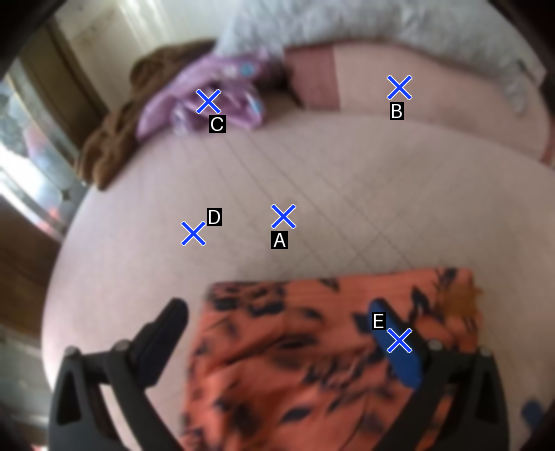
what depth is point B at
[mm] about 276 millimeters
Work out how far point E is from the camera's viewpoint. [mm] about 68 millimeters
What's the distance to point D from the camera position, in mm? about 253 millimeters
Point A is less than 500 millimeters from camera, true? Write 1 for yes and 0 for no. 1
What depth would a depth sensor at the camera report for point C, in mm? about 305 millimeters
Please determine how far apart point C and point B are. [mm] about 354 millimeters
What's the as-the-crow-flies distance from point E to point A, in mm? about 189 millimeters
